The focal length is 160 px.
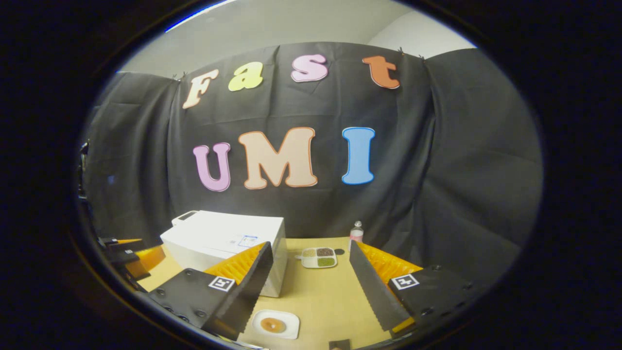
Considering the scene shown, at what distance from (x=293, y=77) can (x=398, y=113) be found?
0.566 m

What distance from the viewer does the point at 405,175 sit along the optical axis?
0.722 meters

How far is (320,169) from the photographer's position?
2.342ft

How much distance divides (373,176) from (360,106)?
1.303ft

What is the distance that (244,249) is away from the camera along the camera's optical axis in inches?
14.44

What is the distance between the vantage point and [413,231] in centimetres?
73.9

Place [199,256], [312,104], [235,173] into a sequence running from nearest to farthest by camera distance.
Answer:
[199,256]
[312,104]
[235,173]

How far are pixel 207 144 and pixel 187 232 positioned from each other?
1.797 feet

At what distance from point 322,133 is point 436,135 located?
2.068 feet

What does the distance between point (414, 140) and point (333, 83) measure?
20.67 inches

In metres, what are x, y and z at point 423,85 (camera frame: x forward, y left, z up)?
(0.557, -0.649, 0.614)

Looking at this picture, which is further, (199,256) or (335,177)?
(335,177)

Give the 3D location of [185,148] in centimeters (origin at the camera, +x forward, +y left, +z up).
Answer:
(70.4, 77.5, 21.4)

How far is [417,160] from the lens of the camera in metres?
0.691

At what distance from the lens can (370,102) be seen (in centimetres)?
62.9

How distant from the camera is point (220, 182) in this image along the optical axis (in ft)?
2.430

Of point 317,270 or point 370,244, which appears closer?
point 317,270

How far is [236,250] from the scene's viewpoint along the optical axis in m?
0.358

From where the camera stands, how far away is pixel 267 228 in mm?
498

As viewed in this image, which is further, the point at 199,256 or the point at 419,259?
the point at 419,259

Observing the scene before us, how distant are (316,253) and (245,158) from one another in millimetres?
625

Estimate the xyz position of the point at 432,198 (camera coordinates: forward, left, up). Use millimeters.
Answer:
(620, -627, -111)

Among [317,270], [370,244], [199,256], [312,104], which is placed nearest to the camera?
[199,256]
